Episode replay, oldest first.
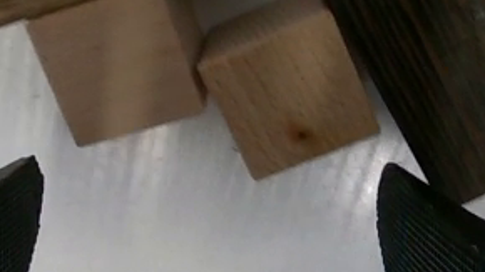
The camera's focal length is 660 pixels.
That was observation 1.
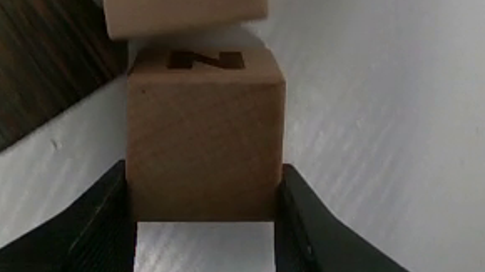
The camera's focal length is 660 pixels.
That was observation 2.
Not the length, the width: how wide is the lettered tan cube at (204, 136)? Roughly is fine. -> 3 cm
